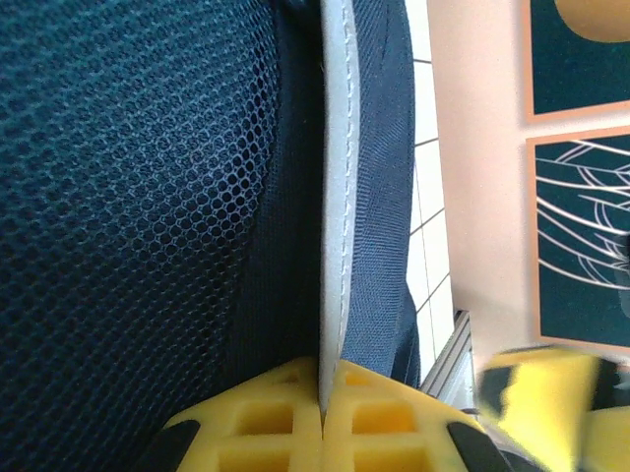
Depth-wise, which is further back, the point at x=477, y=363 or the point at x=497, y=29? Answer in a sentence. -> Of the point at x=477, y=363 and the point at x=497, y=29, the one with the larger depth is the point at x=477, y=363.
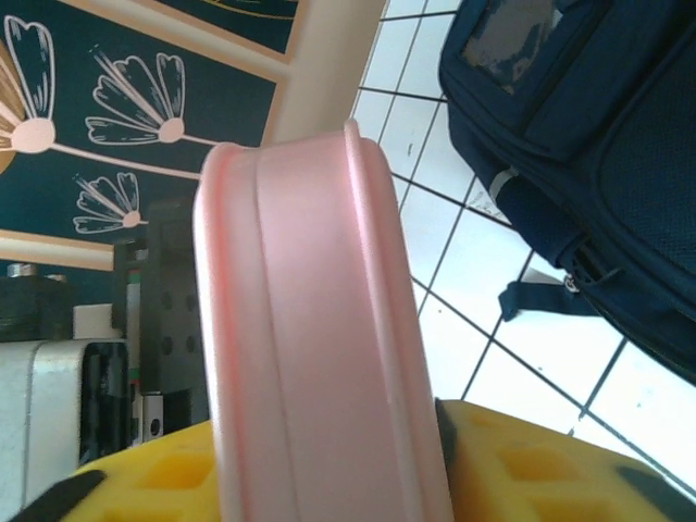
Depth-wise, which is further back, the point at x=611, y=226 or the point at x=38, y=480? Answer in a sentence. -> Of the point at x=611, y=226 and the point at x=38, y=480, the one with the larger depth is the point at x=611, y=226.
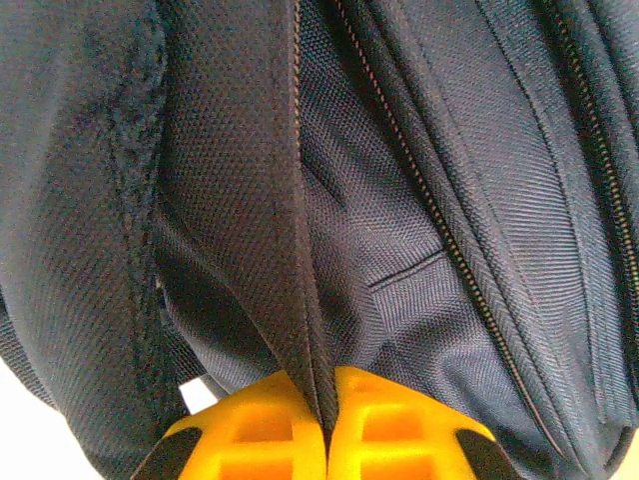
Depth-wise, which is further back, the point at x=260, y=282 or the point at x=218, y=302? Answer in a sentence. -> Of the point at x=260, y=282 and the point at x=218, y=302, the one with the larger depth is the point at x=218, y=302.
